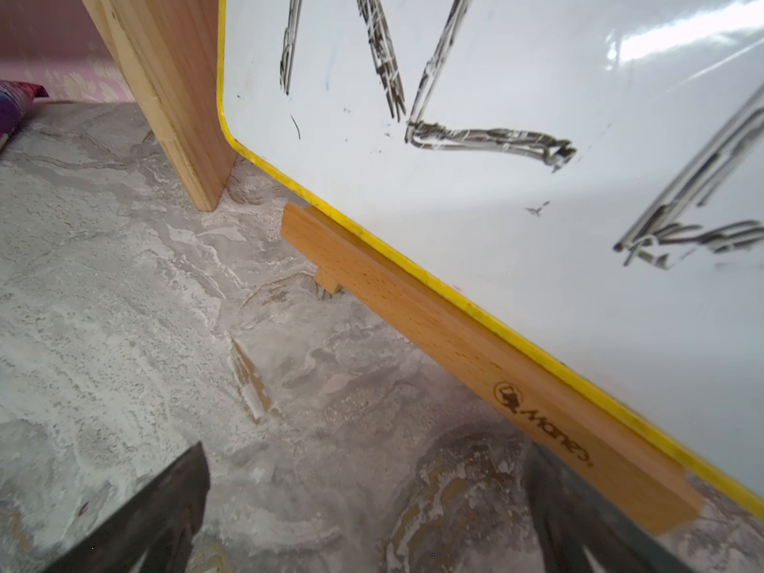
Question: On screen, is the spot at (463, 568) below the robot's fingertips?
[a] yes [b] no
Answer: [a]

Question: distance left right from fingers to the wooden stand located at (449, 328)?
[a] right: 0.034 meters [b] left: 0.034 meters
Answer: [a]

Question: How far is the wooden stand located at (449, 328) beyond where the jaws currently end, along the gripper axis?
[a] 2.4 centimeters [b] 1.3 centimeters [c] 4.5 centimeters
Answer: [c]

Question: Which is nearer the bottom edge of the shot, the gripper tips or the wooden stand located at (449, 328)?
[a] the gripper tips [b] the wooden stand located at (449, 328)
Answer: [a]

